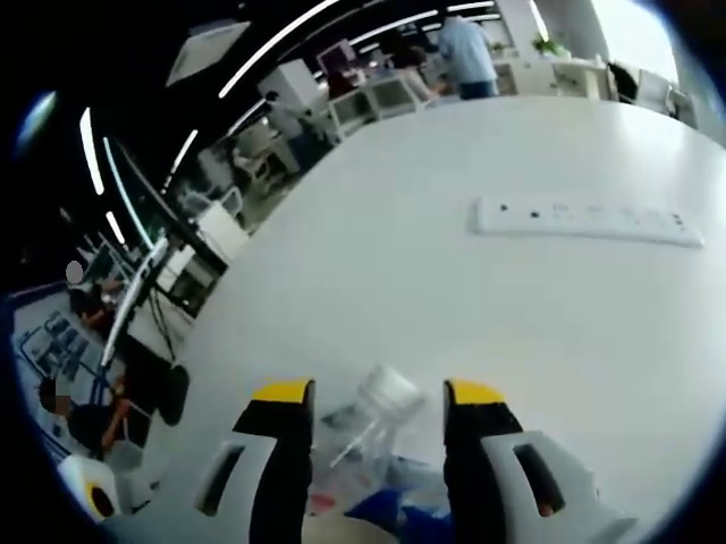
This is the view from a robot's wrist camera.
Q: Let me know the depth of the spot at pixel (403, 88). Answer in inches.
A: 58.5 inches
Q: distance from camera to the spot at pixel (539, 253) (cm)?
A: 16.4 centimetres
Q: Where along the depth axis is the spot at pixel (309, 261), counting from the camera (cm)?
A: 29.9 centimetres
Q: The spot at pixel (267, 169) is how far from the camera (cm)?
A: 346.9 centimetres
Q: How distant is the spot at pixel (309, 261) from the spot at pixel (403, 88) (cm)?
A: 193.4 centimetres
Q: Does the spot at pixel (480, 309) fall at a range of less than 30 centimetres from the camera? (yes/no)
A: Yes
